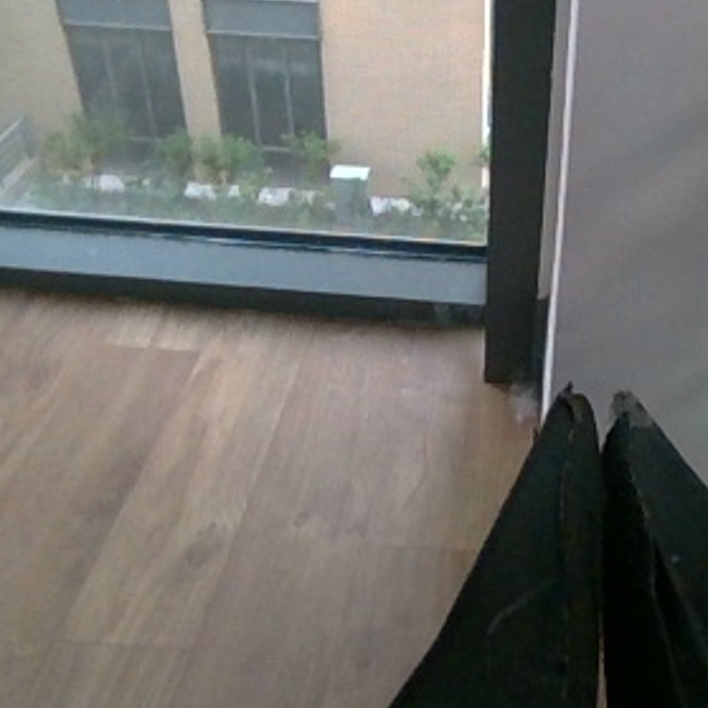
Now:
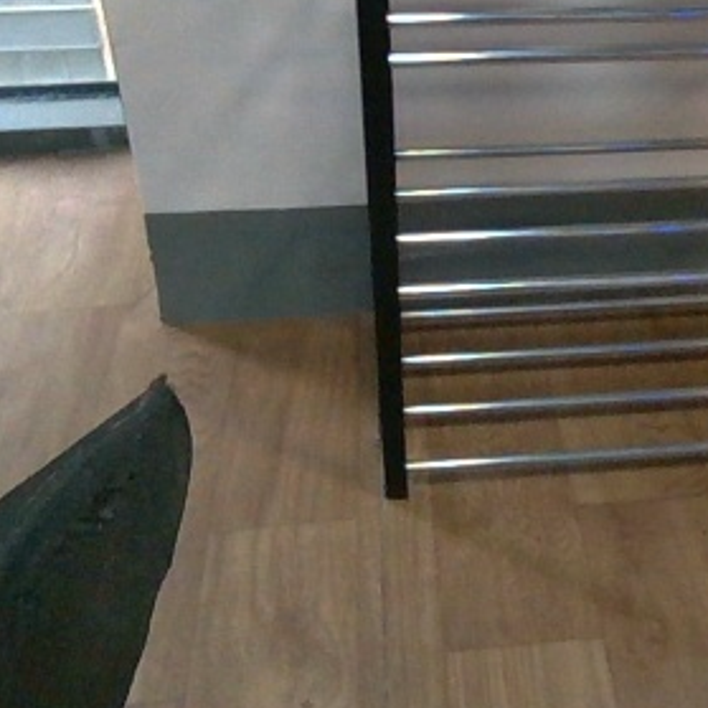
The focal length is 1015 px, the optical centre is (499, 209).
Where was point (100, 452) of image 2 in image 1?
on the gripper
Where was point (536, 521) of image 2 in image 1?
hidden
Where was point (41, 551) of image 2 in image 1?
on the gripper
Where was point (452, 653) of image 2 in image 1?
hidden
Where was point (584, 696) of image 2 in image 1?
out of view
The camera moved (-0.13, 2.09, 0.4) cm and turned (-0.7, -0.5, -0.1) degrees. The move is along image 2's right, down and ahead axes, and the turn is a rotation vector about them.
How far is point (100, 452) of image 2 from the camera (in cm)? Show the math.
Same point in image 1: it moves with the camera, so can't triangulate
Depth by eye ≈ 8.5 cm
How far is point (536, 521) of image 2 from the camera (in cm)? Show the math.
Same point in image 1: hidden, so can't triangulate
Depth by eye ≈ 74.6 cm
